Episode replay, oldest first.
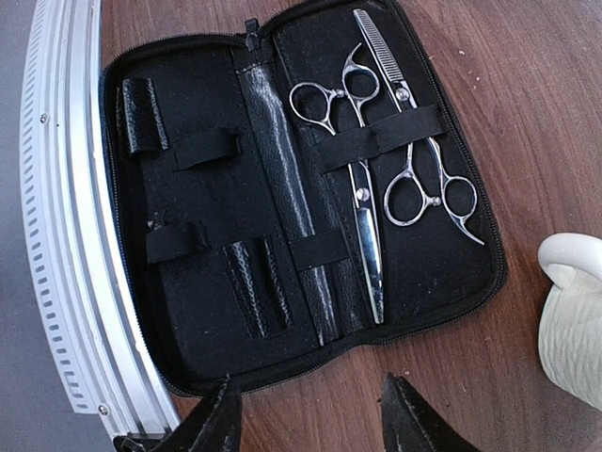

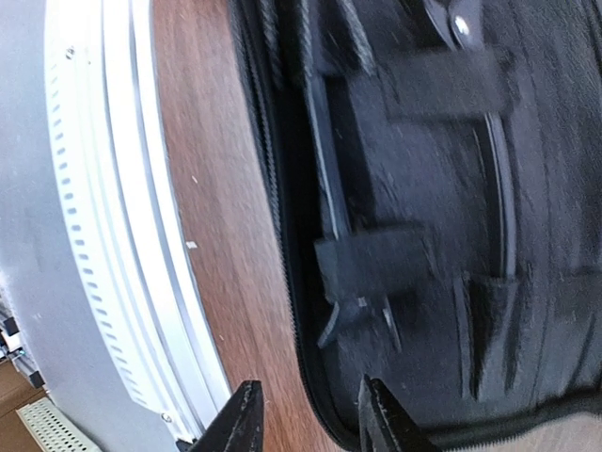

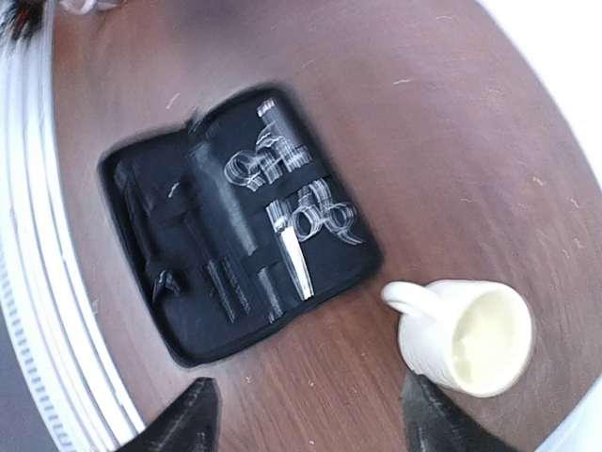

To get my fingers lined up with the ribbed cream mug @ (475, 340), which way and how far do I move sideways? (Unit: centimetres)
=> Right 15.5 centimetres.
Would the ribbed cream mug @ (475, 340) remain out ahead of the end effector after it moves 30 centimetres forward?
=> No.
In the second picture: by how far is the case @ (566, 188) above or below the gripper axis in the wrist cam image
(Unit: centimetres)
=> Up 6.6 centimetres.
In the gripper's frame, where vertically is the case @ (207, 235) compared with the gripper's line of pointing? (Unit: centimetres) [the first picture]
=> Up 1.3 centimetres.
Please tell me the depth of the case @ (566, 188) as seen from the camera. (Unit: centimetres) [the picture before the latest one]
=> 7.8 centimetres.
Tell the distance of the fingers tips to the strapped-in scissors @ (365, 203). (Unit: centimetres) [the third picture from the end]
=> 10.7 centimetres.
